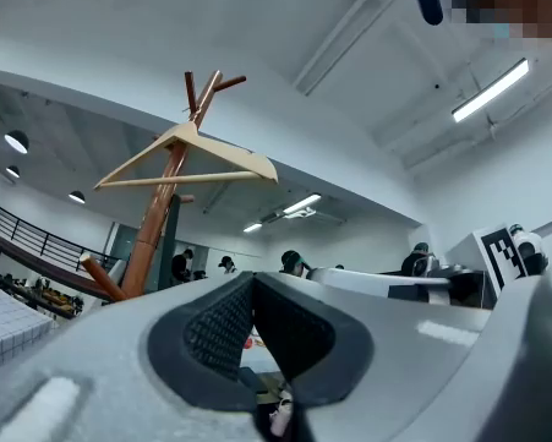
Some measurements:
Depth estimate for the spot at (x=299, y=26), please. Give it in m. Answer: About 1.32 m
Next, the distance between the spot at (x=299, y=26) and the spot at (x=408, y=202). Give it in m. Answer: About 2.85 m
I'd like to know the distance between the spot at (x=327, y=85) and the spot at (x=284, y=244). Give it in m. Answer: About 4.53 m
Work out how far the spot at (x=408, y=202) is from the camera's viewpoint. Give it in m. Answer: About 2.65 m
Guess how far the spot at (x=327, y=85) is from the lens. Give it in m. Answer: About 1.93 m
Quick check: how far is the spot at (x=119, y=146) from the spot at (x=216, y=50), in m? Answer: About 3.26 m
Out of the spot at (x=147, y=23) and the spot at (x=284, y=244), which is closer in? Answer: The spot at (x=147, y=23)
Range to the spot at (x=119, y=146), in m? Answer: About 2.99 m
